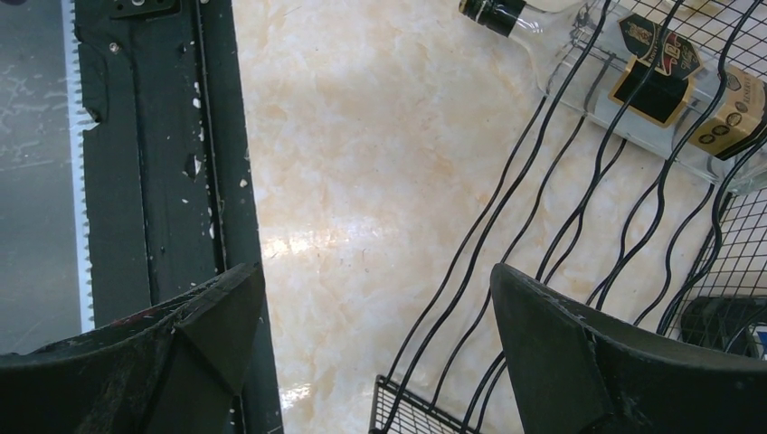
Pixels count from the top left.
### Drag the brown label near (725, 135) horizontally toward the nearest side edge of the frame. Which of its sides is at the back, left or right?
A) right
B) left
B

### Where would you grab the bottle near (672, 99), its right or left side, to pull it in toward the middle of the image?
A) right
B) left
B

